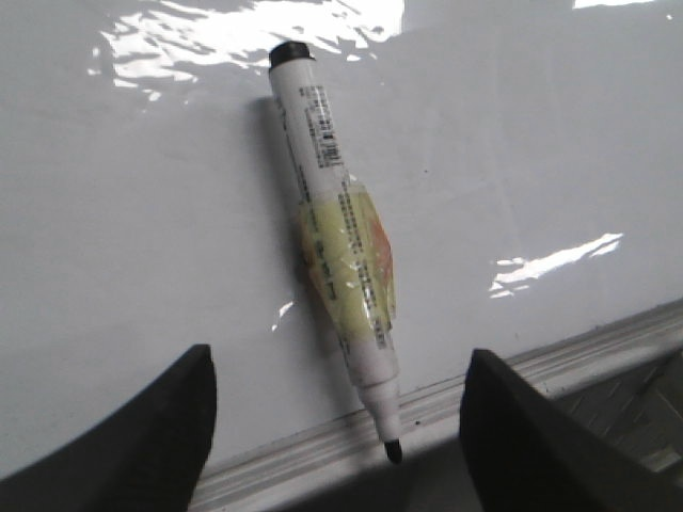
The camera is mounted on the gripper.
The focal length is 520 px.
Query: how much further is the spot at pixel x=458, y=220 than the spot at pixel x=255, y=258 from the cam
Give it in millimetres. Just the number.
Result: 27
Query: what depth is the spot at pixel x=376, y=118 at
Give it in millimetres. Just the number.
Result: 196
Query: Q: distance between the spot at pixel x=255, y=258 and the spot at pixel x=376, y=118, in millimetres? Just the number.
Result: 69
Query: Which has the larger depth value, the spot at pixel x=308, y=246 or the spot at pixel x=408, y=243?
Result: spot at pixel x=408, y=243
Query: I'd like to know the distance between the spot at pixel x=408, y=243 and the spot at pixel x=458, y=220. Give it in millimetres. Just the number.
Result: 24
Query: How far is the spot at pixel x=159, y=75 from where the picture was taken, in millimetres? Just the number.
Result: 171
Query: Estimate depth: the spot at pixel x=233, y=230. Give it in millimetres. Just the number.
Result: 174
